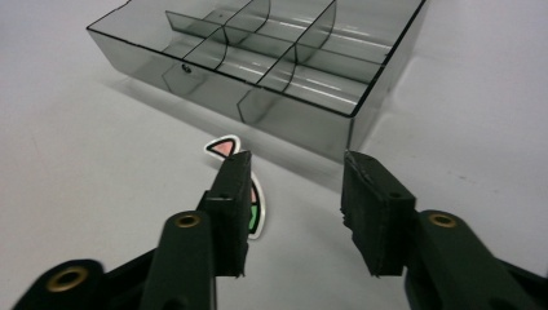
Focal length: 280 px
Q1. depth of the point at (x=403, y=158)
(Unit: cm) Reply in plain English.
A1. The distance between the lens and the point at (x=403, y=158) is 15 centimeters.

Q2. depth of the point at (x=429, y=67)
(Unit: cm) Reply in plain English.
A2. The distance between the lens and the point at (x=429, y=67) is 19 centimeters.

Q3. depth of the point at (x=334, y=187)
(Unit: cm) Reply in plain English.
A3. The distance between the lens and the point at (x=334, y=187) is 14 centimeters.

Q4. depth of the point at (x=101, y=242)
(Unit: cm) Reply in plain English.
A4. The distance between the lens and the point at (x=101, y=242) is 14 centimeters.

